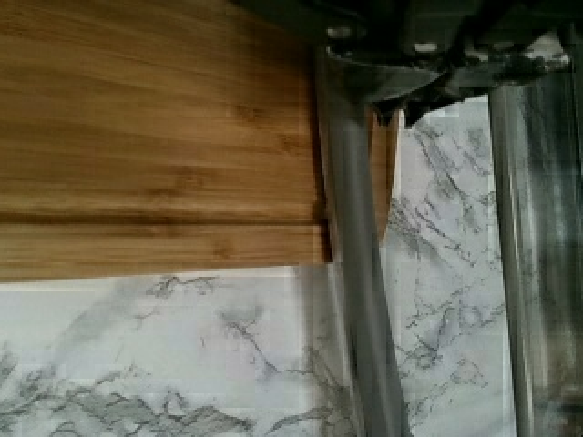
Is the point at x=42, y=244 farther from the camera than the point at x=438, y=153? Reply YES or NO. NO
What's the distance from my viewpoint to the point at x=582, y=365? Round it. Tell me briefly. Roughly 32 centimetres from the viewpoint.
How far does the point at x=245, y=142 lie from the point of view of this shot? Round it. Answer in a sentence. The camera is 19 centimetres from the point at x=245, y=142.
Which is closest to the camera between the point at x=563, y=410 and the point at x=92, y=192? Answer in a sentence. It's the point at x=92, y=192.
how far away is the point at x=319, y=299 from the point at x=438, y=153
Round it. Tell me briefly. Around 11 centimetres.
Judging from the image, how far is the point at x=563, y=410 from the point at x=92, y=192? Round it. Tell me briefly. Close to 30 centimetres.
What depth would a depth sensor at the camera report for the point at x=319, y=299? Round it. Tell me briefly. About 23 centimetres.
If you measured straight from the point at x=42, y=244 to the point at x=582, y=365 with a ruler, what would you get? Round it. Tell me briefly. Straight line: 30 centimetres.
